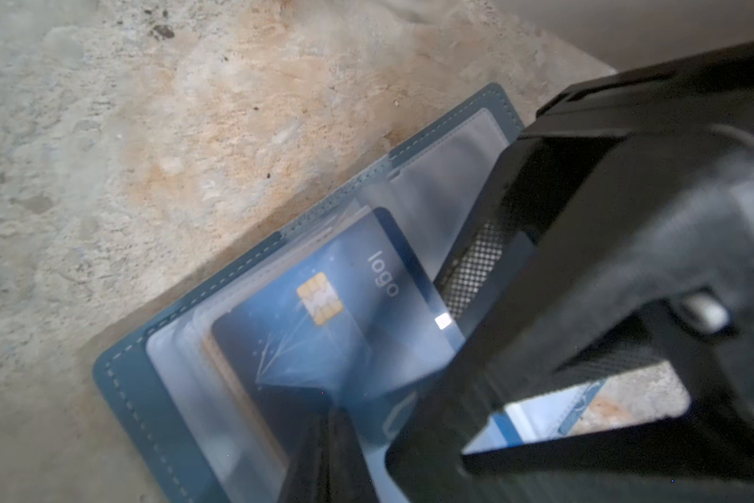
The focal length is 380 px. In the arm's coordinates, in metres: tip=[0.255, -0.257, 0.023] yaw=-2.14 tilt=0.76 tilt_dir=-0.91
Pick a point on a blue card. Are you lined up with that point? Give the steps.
Blue card: pixel (318, 320)
Spot straight below the gripper: (301, 412)
Error right in the image ~ -0.002 m
Error up in the image ~ 0.025 m
Image right, in the arm's axes = (cos(yaw), sin(yaw)) = (cos(-2.14), sin(-2.14)) = (-0.539, -0.842)
Image up, in the arm's axes = (-sin(yaw), cos(yaw)) = (0.842, -0.539)
Move = error right * image right + error up * image up = -0.002 * (-0.539, -0.842) + 0.025 * (0.842, -0.539) = (0.022, -0.012) m
Target = tip + move = (0.255, -0.257) + (0.022, -0.012) = (0.277, -0.269) m
Length of the move = sqrt(0.022**2 + (-0.012)**2) = 0.025 m
Lined up (within 0.02 m)? 0.025 >= 0.02, so no
